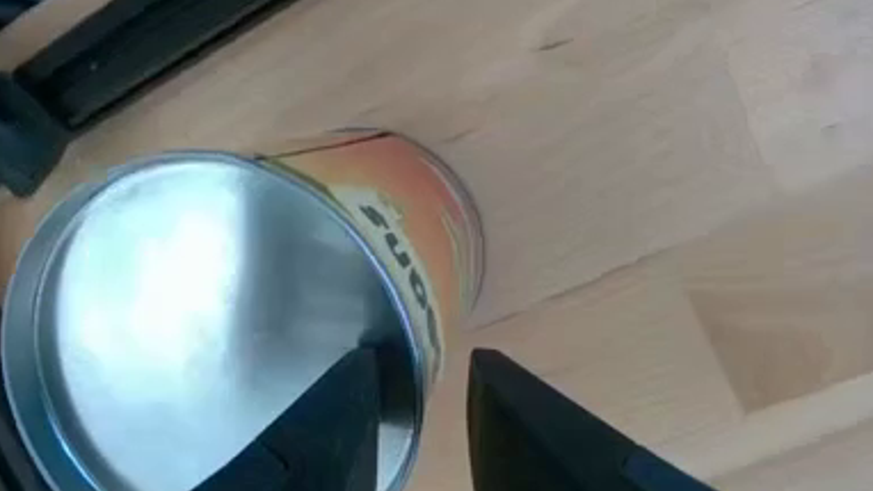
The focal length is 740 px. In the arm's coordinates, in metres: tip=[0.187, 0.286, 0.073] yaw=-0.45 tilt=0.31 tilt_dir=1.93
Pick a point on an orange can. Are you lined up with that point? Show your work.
Orange can: at (213, 332)
Spot straight below the gripper: (420, 383)
Offset right in the picture ≈ -0.033 m
Offset up in the picture ≈ 0.006 m
Picture right, in the arm's axes = (cos(yaw), sin(yaw)) = (cos(-0.45), sin(-0.45)) = (0.900, -0.435)
Picture up, in the arm's axes = (-sin(yaw), cos(yaw)) = (0.435, 0.900)
Move = offset right · picture right + offset up · picture up = -0.033 · (0.900, -0.435) + 0.006 · (0.435, 0.900) = (-0.027, 0.020) m
Target = tip + move = (0.187, 0.286) + (-0.027, 0.020) = (0.160, 0.306) m
Length of the move = √((-0.027)² + 0.020²) = 0.034 m
Lined up (within 0.02 m)? 0.034 ≥ 0.02, so no
